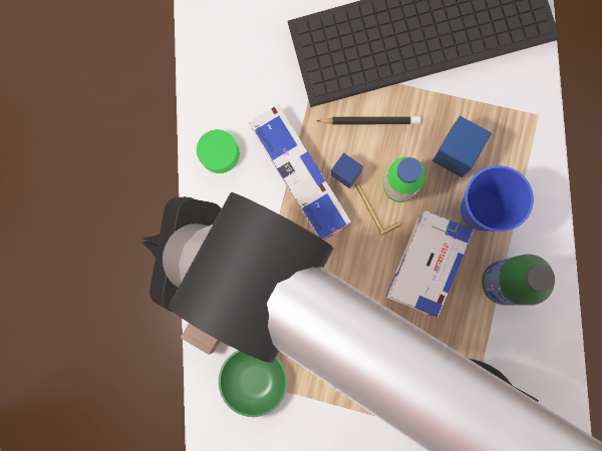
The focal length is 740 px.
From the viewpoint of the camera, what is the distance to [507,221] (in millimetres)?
972

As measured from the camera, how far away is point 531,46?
1043 millimetres

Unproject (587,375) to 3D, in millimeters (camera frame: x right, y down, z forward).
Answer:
(733, 384, 1916)

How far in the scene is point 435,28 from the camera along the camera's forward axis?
1.043m

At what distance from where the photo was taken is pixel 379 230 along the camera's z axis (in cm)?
102.5

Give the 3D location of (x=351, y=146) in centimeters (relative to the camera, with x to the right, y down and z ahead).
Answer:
(7.2, -11.1, 104.4)

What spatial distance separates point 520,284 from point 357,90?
35.6 cm

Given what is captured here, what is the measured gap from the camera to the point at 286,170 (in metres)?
1.009

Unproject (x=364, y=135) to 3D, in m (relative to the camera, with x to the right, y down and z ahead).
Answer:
(0.090, -0.127, 1.045)

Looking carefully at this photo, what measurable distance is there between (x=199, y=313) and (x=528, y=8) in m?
0.708

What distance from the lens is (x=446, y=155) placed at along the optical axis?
38.13 inches

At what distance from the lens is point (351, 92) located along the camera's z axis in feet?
3.406

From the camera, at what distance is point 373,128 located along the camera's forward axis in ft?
3.430

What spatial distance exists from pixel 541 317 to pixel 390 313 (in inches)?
19.11

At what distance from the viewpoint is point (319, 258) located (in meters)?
0.609
